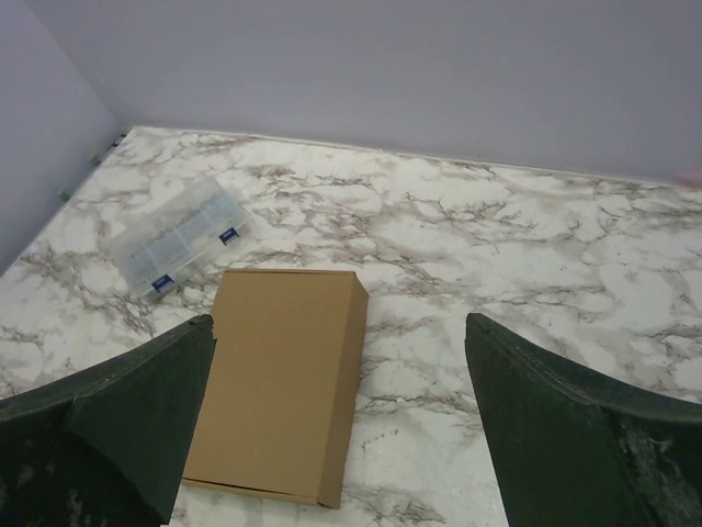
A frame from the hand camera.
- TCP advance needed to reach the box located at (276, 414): 94 millimetres
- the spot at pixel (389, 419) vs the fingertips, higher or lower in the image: lower
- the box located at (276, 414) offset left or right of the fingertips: 76 millimetres to the left
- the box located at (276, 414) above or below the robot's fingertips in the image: below
